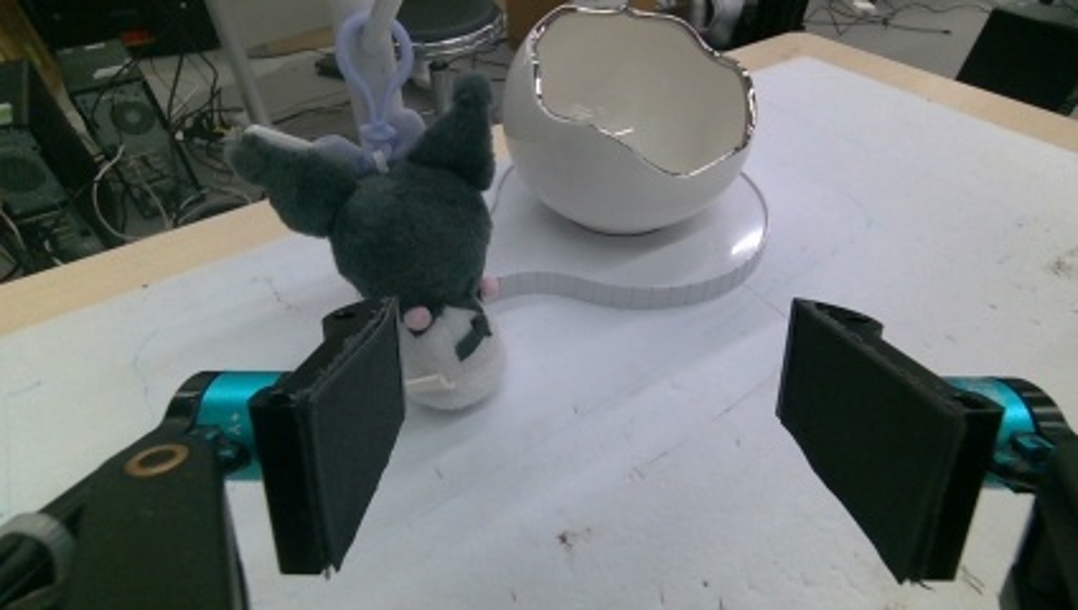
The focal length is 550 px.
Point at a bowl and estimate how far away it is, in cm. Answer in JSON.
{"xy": [631, 102], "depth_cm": 33.8}
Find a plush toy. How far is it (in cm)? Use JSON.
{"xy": [402, 217], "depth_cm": 19.4}
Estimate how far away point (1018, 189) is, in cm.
37.5
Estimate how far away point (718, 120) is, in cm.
31.2
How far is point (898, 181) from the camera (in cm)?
38.1
